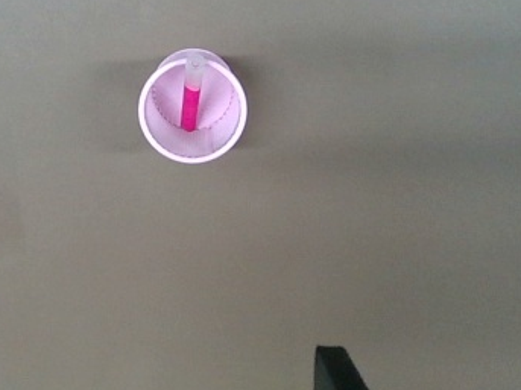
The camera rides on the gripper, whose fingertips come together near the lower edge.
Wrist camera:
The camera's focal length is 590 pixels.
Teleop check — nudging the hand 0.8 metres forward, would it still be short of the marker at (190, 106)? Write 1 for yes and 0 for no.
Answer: 0
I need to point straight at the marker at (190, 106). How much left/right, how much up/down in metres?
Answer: right: 0.020; up: 0.077
